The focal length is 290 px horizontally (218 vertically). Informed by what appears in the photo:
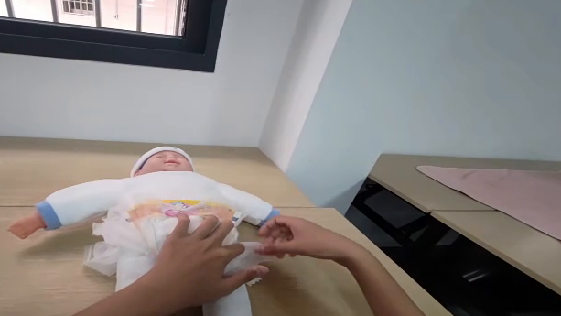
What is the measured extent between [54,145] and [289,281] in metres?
0.75

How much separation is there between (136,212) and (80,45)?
73.0 centimetres

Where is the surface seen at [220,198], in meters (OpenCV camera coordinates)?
(-0.090, 0.081, 0.431)

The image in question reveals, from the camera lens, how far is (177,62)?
767 millimetres

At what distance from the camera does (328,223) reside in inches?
24.26

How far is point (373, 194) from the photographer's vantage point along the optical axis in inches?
47.35

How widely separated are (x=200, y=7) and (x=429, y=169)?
3.131 ft

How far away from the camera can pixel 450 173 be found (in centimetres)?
113.1

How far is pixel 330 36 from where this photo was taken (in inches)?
25.87

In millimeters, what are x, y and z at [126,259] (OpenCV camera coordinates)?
(-171, 154, 297)

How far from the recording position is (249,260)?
16.57 inches

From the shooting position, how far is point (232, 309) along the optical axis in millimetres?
300

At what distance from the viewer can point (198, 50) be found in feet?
2.39

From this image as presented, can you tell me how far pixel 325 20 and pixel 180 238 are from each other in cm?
65.6

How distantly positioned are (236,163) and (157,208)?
480mm

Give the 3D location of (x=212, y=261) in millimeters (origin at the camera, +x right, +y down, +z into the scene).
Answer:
(-72, 146, 303)

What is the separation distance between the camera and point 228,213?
40.9 centimetres
